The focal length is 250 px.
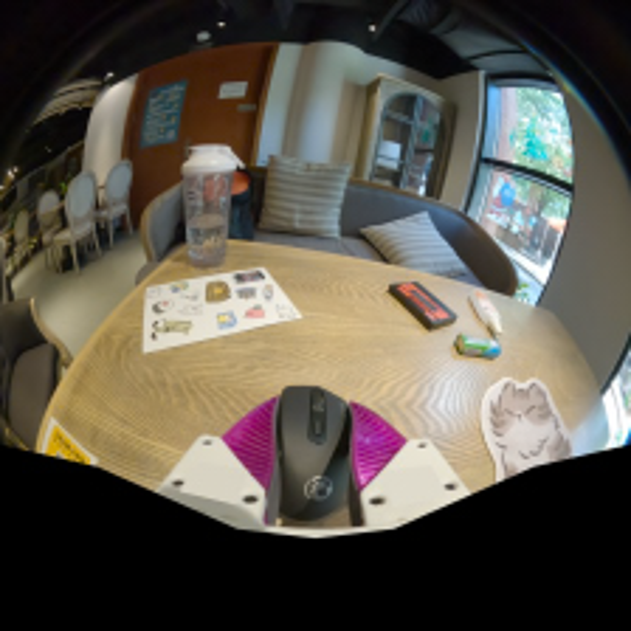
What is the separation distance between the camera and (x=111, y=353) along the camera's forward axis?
22.9 cm

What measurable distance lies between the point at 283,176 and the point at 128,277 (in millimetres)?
1686

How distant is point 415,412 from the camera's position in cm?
24.2

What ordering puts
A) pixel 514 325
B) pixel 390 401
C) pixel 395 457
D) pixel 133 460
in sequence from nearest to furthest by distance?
pixel 395 457
pixel 133 460
pixel 390 401
pixel 514 325

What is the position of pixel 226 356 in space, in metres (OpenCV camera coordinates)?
(-0.103, 0.048, 0.270)

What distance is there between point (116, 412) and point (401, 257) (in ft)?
3.811

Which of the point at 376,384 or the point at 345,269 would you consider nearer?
the point at 376,384

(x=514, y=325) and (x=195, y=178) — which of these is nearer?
(x=195, y=178)

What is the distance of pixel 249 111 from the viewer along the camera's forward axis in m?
1.825

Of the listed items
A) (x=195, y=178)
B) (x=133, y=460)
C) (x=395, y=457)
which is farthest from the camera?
(x=195, y=178)

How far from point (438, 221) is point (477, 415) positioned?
4.534 ft

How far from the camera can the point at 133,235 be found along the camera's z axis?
250.3cm

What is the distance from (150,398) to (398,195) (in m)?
1.456

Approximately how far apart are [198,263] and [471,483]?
1.733 feet

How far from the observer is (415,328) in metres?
0.371

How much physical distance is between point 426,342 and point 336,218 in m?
1.064

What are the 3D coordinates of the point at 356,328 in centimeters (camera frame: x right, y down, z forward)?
(5.7, 1.9, 34.9)

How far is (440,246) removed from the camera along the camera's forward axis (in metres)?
1.163

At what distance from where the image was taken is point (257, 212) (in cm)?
125.3

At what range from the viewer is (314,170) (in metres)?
1.122

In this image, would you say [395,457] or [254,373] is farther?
[254,373]

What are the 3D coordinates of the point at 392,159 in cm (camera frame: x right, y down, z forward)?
(70.4, -142.1, 184.7)

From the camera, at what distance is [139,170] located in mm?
2018
